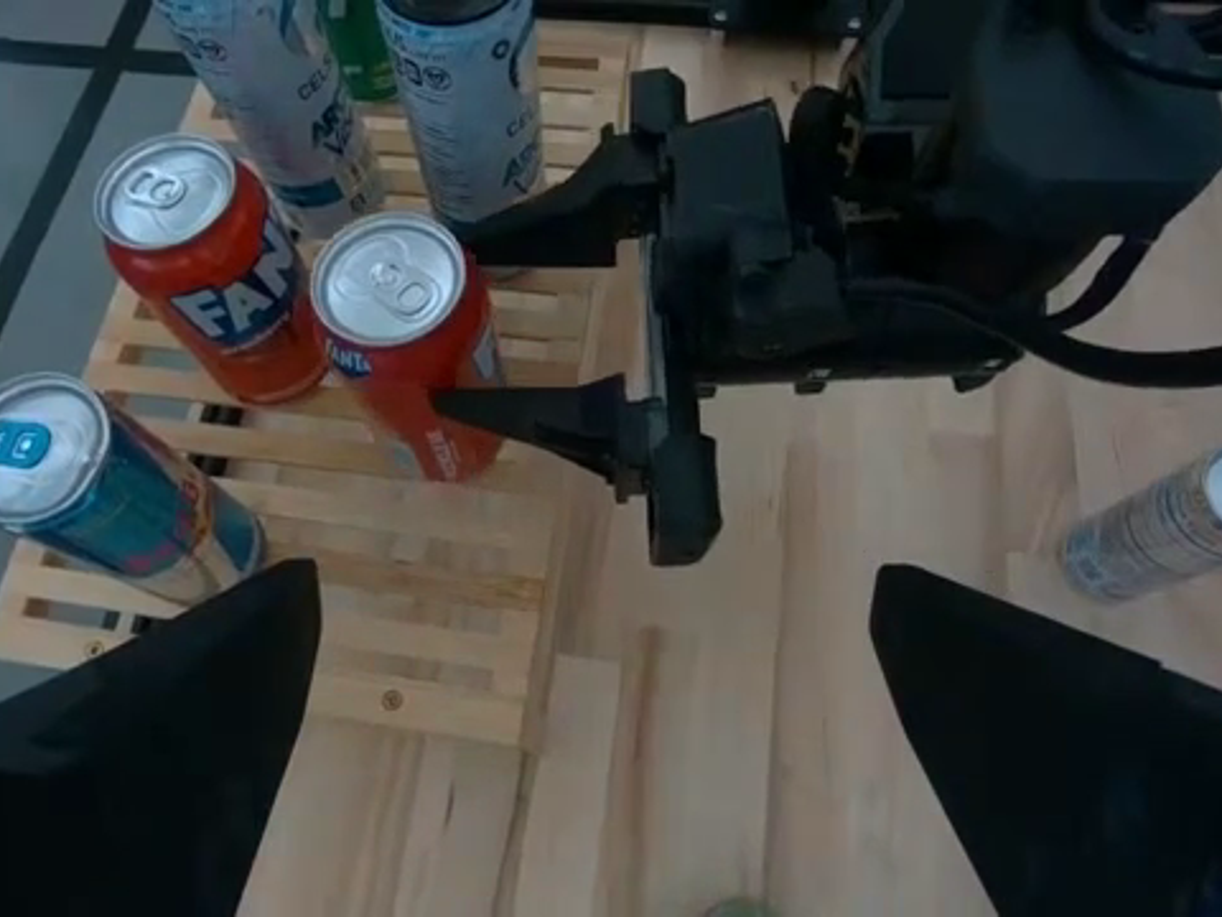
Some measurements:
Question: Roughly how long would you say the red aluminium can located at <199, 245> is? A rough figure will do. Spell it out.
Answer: one hundred twenty-four millimetres

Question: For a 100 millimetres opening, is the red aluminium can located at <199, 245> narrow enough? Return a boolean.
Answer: true

